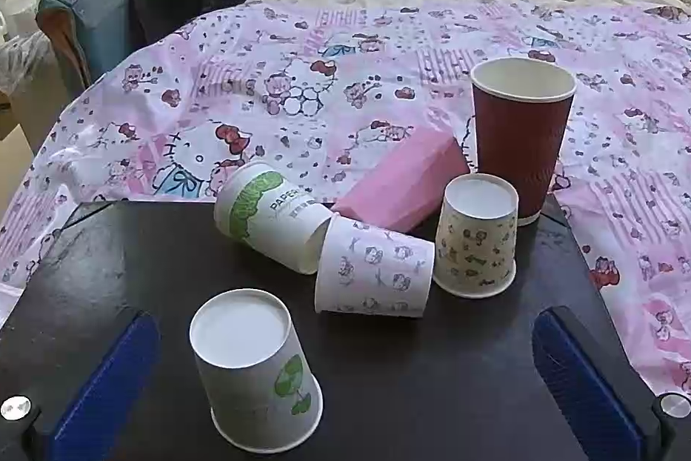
The span of the small patterned cup near (475, 231) along its longest direction is 0.091 m.
Checking the pink box near (401, 191) against the red cup near (521, 97), the one with less depth is the red cup.
